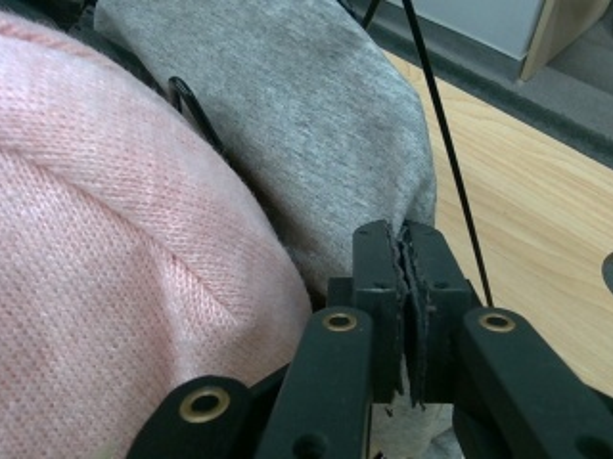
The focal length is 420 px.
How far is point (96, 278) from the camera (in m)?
0.078
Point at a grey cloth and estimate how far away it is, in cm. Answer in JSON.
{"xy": [313, 109], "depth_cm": 13.4}
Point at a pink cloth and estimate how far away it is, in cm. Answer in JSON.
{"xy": [131, 291], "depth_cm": 8.2}
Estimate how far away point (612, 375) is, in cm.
24.1
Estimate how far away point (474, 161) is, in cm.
34.3
